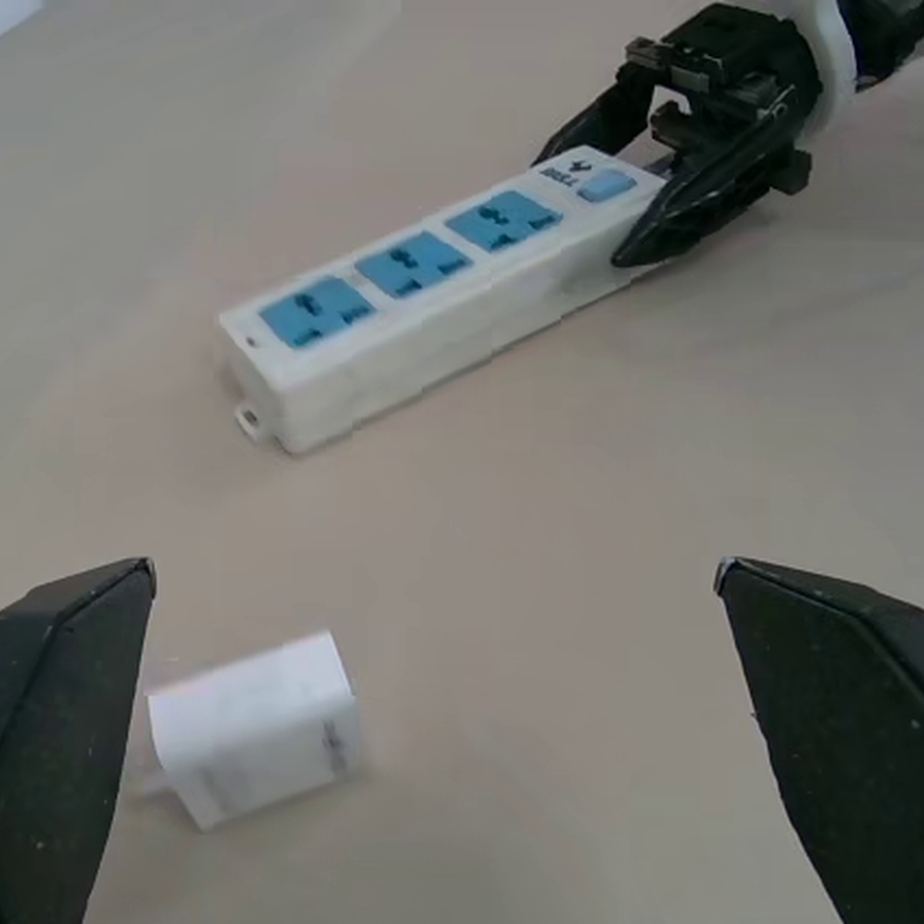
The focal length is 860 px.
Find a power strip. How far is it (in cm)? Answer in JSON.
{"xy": [375, 327], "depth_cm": 28.4}
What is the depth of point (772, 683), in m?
0.09
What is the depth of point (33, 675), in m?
0.07
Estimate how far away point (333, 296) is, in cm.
30.0
